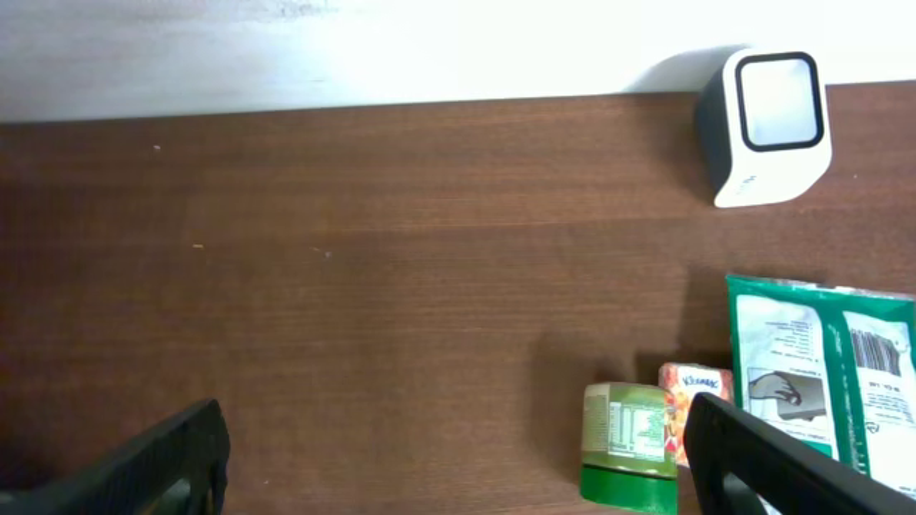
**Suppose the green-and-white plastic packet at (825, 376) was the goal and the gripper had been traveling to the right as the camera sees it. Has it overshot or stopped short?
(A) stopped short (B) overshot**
(A) stopped short

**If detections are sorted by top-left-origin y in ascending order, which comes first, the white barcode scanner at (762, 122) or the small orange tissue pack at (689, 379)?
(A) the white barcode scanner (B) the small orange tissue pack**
(A) the white barcode scanner

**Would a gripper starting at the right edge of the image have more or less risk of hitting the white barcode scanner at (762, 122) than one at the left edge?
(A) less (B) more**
(B) more

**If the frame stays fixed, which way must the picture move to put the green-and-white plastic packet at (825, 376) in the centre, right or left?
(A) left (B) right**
(A) left

